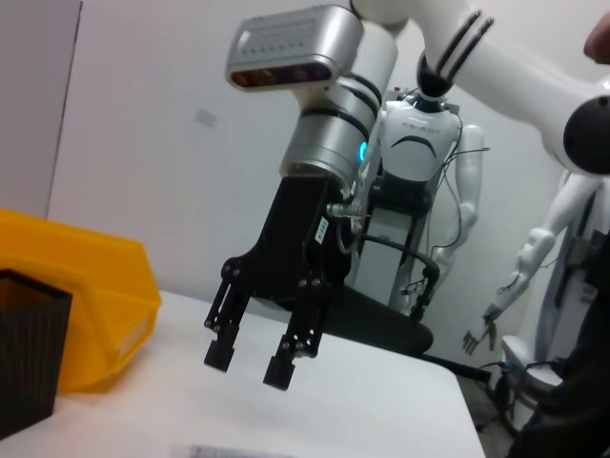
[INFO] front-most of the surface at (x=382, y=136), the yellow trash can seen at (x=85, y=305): the yellow trash can seen at (x=85, y=305)
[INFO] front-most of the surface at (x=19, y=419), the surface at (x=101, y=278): the surface at (x=19, y=419)
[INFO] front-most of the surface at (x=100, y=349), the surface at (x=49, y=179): the surface at (x=100, y=349)
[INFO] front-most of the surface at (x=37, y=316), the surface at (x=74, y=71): the surface at (x=37, y=316)
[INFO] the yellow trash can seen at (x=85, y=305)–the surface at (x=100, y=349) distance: 4.3 cm
